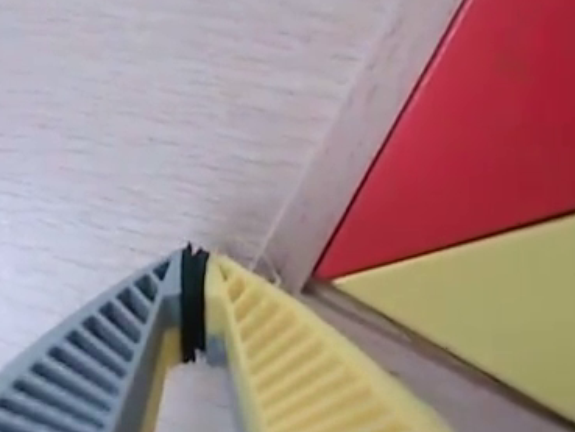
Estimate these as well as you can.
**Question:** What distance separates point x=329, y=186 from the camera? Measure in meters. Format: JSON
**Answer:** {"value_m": 0.130}

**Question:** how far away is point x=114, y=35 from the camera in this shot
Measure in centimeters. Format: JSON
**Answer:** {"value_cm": 12.6}

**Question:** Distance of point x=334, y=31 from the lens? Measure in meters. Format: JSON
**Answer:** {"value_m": 0.127}

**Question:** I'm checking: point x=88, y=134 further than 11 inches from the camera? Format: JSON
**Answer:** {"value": false}

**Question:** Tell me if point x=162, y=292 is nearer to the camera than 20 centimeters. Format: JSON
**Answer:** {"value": true}

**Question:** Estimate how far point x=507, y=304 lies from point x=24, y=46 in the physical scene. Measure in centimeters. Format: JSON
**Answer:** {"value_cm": 9.9}

